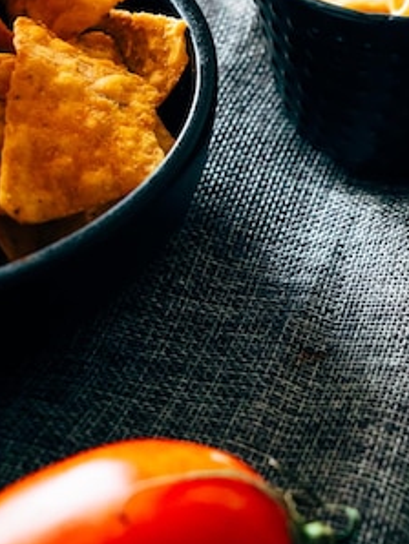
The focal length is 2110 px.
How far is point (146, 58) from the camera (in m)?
0.55
